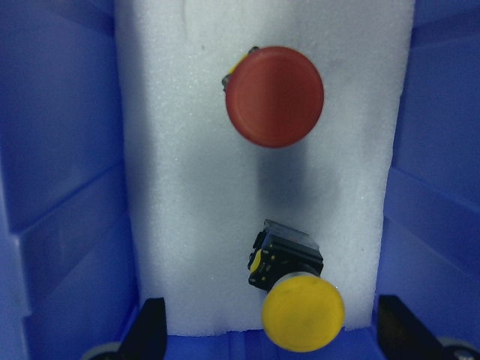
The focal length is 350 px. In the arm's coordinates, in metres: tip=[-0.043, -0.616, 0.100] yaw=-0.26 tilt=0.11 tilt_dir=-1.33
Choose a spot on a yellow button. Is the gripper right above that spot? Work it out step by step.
Yellow button: at (302, 312)
Going straight down, the gripper lands at: (269, 306)
Gap right in the image ≈ 0.015 m
Gap up in the image ≈ 0.000 m
Image right, in the arm's axes = (cos(yaw), sin(yaw)) = (cos(-0.26), sin(-0.26)) = (0.966, -0.257)
Image up, in the arm's axes = (-sin(yaw), cos(yaw)) = (0.257, 0.966)
Move = gap right · image right + gap up · image up = 0.015 · (0.966, -0.257) + 0.000 · (0.257, 0.966) = (0.014, -0.004) m
New position = tip + move = (-0.043, -0.616) + (0.014, -0.004) = (-0.029, -0.620) m
Length of the move = √(0.014² + (-0.004)²) = 0.015 m
Lined up (within 0.02 m)? 0.015 < 0.02, so yes
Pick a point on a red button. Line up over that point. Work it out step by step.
Red button: at (275, 96)
Going straight down, the gripper lands at: (269, 306)
Gap right in the image ≈ 0.002 m
Gap up in the image ≈ 0.094 m
Image right, in the arm's axes = (cos(yaw), sin(yaw)) = (cos(-0.26), sin(-0.26)) = (0.966, -0.257)
Image up, in the arm's axes = (-sin(yaw), cos(yaw)) = (0.257, 0.966)
Move = gap right · image right + gap up · image up = 0.002 · (0.966, -0.257) + 0.094 · (0.257, 0.966) = (0.026, 0.090) m
New position = tip + move = (-0.043, -0.616) + (0.026, 0.090) = (-0.017, -0.526) m
Length of the move = √(0.026² + 0.090²) = 0.094 m
Already lined up (within 0.02 m)? 0.094 ≥ 0.02, so no
